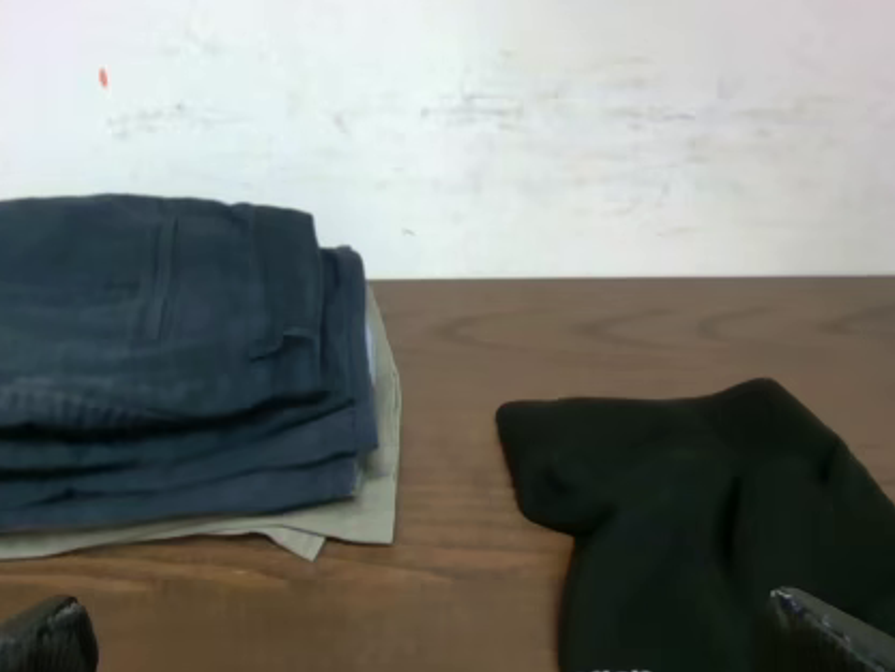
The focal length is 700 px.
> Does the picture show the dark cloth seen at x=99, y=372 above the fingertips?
Yes.
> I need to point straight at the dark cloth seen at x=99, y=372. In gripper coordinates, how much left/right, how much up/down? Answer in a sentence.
To center the dark cloth seen at x=99, y=372 on the tool axis, the gripper moves 6.1in to the left and 2.7in down.
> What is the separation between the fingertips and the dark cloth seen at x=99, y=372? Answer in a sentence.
From the end effector fingertips to the dark cloth seen at x=99, y=372 it is 11.2in.
